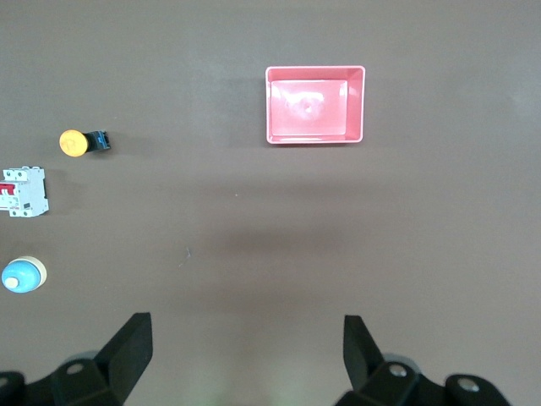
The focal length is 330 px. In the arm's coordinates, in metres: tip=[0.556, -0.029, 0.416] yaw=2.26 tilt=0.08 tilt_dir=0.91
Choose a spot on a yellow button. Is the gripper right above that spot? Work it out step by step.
Yellow button: pixel (73, 143)
Spot straight below the gripper: (259, 191)
Offset right in the picture ≈ -0.271 m
Offset up in the picture ≈ 0.090 m
Picture right, in the arm's axes = (cos(yaw), sin(yaw)) = (cos(2.26), sin(2.26)) = (-0.636, 0.772)
Picture up, in the arm's axes = (-sin(yaw), cos(yaw)) = (-0.772, -0.636)
Move = offset right × picture right + offset up × picture up = -0.271 × (-0.636, 0.772) + 0.090 × (-0.772, -0.636) = (0.103, -0.266) m
New position = tip + move = (0.556, -0.029) + (0.103, -0.266) = (0.659, -0.295) m
Distance to move = √(0.103² + (-0.266)²) = 0.285 m
Lined up (within 0.02 m)? 0.285 ≥ 0.02, so no
